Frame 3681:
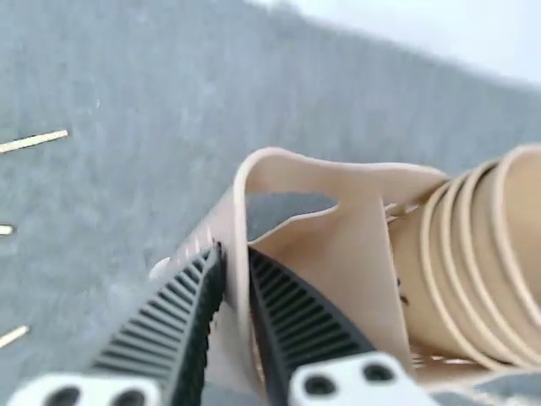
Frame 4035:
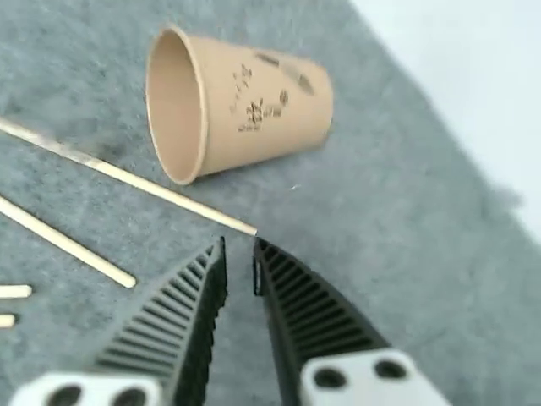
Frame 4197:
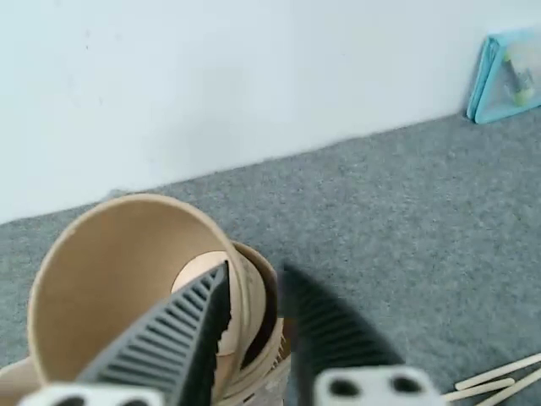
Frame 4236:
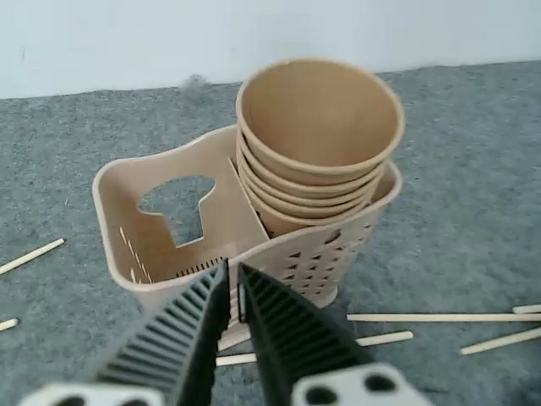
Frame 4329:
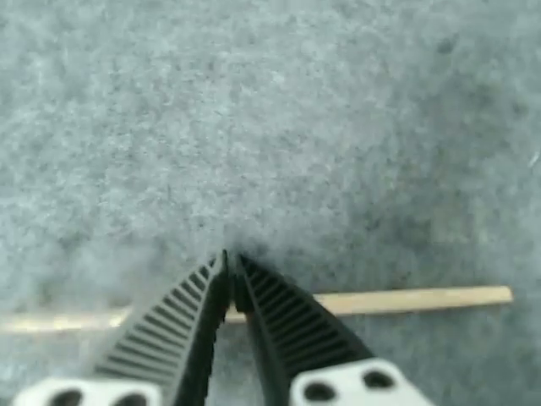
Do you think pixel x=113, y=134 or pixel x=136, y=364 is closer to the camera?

pixel x=136, y=364

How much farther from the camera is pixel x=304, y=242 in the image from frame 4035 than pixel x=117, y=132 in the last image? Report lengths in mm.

101 mm

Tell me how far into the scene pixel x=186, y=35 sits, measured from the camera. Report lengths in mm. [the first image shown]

313 mm

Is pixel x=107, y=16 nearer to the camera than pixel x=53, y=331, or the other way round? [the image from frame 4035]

pixel x=53, y=331

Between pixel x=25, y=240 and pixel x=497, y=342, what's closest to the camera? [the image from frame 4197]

pixel x=497, y=342

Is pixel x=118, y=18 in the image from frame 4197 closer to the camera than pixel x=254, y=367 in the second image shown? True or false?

false

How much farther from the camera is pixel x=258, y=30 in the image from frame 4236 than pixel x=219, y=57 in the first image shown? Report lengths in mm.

134 mm

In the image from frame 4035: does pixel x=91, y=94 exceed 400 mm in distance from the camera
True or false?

false

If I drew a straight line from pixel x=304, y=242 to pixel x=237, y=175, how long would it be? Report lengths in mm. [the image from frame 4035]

62 mm

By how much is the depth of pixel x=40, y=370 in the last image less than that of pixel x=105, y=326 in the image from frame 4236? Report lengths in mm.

185 mm

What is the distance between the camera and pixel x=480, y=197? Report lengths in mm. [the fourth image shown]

411 mm

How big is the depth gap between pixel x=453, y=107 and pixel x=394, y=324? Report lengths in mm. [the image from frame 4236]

127 mm

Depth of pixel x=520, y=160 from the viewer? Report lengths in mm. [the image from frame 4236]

437 mm

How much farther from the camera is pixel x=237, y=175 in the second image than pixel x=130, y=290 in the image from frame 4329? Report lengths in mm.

89 mm

